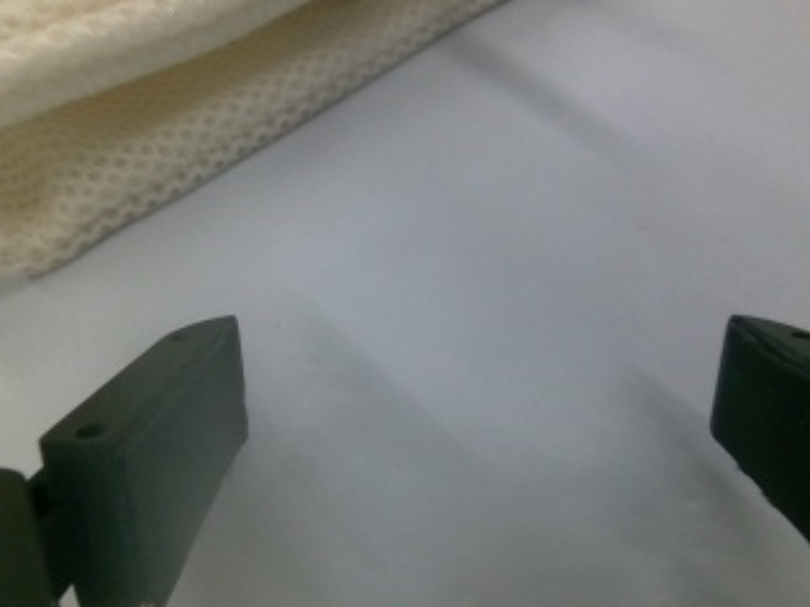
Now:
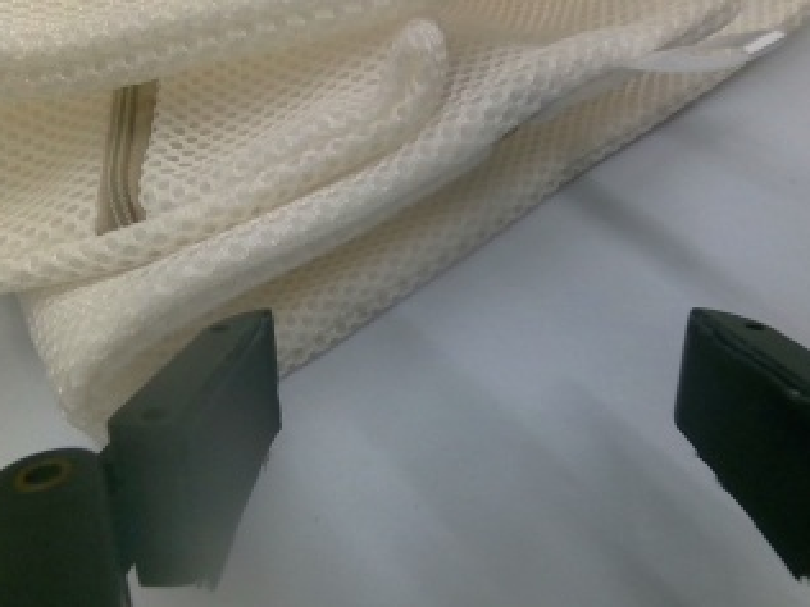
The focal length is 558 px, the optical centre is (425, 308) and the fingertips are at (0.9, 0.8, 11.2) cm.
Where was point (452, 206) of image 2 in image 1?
[315, 41]
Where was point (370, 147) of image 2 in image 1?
out of view
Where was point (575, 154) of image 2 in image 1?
[449, 2]
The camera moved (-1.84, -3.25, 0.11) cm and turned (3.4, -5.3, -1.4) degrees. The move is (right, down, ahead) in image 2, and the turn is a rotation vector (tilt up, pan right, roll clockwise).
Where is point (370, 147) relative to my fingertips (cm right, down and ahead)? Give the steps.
In image 1: out of view, so can't triangulate
Depth ≈ 13.1 cm
Right of the camera = (x - centre x) * depth / focal length = (370 - 425) * 13.1 / 558 = -1.3 cm
Down from the camera = (y - centre y) * depth / focal length = (147 - 308) * 13.1 / 558 = -3.8 cm
From the fingertips = (right, down, depth) - fingertips = (-1.3, -3.8, 13.1) - (0.9, 0.8, 11.2) = (-2.2, -4.6, 1.9) cm
Would closing now pinch that exact spot? no
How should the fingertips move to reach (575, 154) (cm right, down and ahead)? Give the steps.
In image 1: (449, 2)
Lens distortion: small
Without the rotation = (449, 2) rotated by (-3.4, 5.3, 1.4) degrees = (507, 43)
Shift in y = 43 - 154 = -111 px
Pixels from centre = 43 - 308 = -265 px
Depth = (focal length * move down - pixels from centre * move ahead) / shift = (558 * (-3.25) - (-265) * 0.11) / (-111) = (-1813.5 - (-29.15)) / (-111) = -1784.35 / (-111) = 16.1 cm
Right of the camera = (x - centre x) * depth / focal length = (575 - 425) * 16.1 / 558 = 4.3 cm
Down from the camera = (y - centre y) * depth / focal length = (154 - 308) * 16.1 / 558 = -4.4 cm
From the fingertips = (right, down, depth) - fingertips = (4.3, -4.4, 16.1) - (0.9, 0.8, 11.2) = (3.4, -5.2, 4.9) cm
Would closing now pinch that exact spot? no
